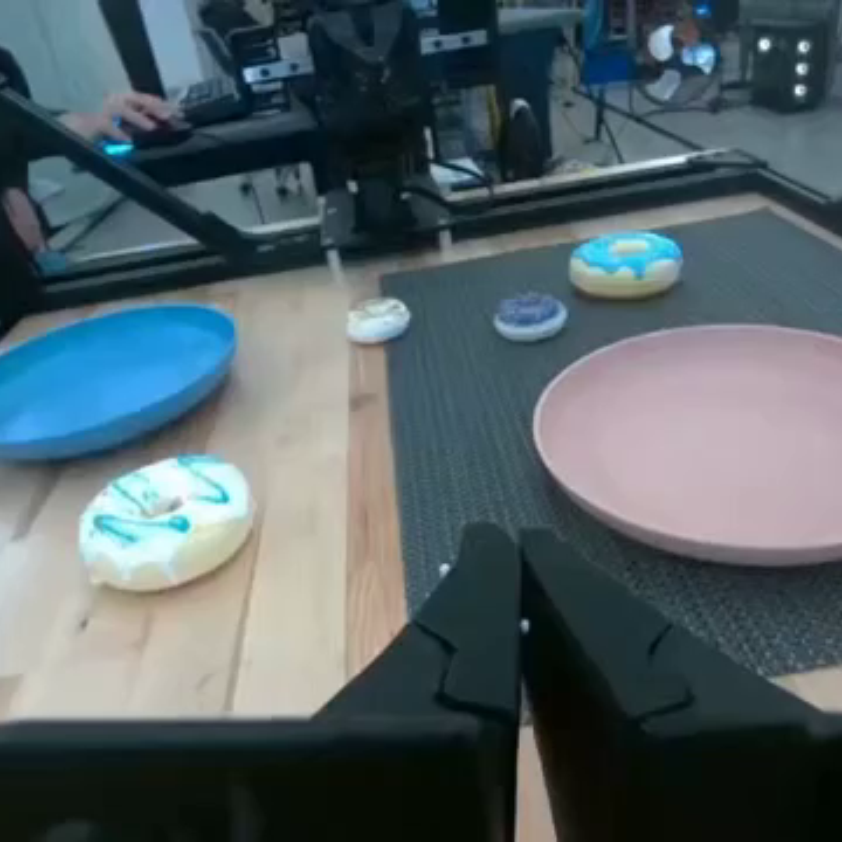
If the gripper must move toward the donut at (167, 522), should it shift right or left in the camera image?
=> Left
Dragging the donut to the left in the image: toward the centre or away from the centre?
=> Away from the centre
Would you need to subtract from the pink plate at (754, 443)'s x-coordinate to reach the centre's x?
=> Yes
